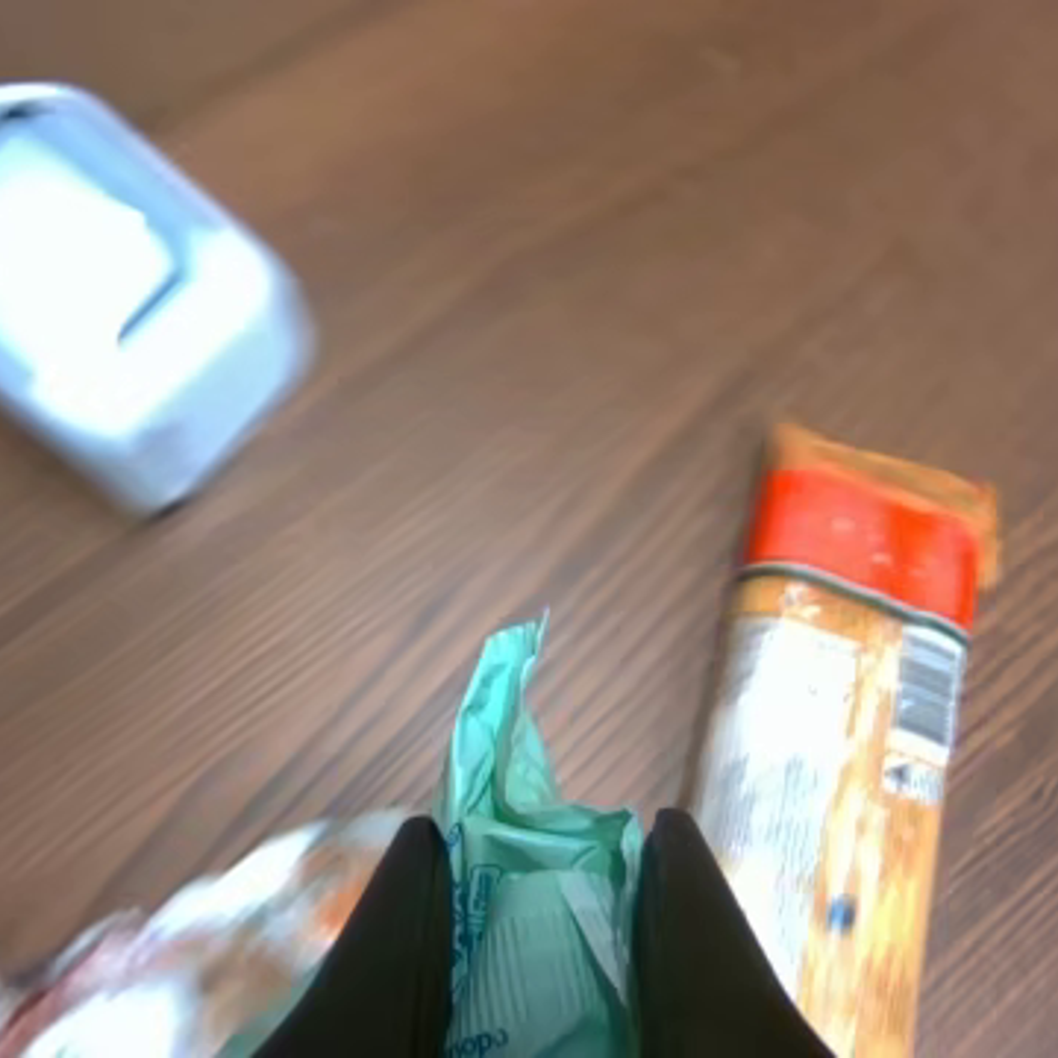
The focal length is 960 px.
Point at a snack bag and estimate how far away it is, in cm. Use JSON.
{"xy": [815, 806], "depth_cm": 30.4}
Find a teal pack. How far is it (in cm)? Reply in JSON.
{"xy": [542, 853], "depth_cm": 8.3}
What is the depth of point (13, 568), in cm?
35.5
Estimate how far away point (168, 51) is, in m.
0.414
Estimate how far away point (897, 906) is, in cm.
30.2
